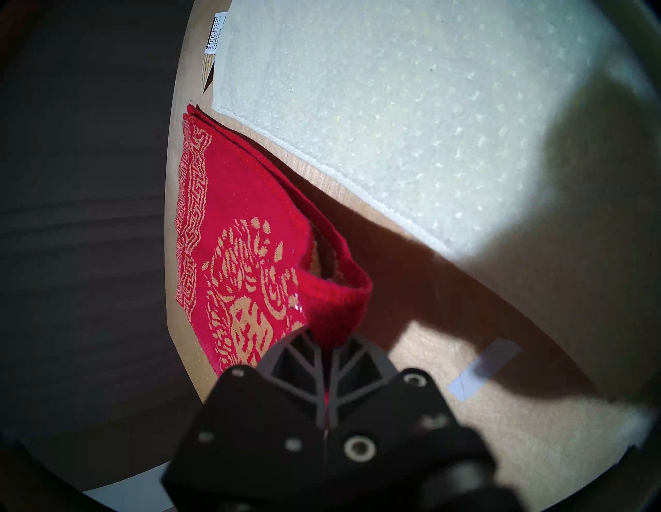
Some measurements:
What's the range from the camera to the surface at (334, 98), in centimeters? About 12.9 cm.
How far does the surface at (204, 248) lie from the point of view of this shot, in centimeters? Looks like 28.2 cm.
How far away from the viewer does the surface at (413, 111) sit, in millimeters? Around 101 mm.
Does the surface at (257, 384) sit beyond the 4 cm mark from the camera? Yes
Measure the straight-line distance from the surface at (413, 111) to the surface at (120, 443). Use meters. I get 2.378 m.
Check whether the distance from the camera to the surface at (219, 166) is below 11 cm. No
